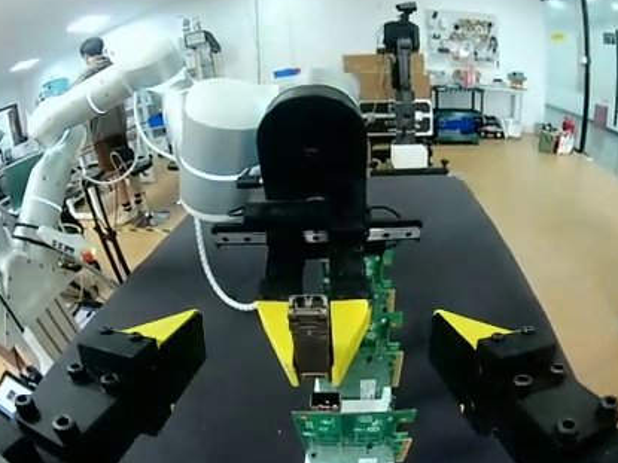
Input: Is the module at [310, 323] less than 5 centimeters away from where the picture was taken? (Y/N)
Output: N
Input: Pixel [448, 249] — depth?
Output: approx. 49.9 centimeters
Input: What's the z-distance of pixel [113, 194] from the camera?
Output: approx. 296.0 centimeters
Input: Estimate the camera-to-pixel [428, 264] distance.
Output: approx. 47.5 centimeters
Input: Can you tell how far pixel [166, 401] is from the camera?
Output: approx. 7.5 centimeters
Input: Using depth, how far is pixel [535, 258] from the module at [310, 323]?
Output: approx. 189.0 centimeters
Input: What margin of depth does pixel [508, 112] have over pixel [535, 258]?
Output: approx. 209.3 centimeters
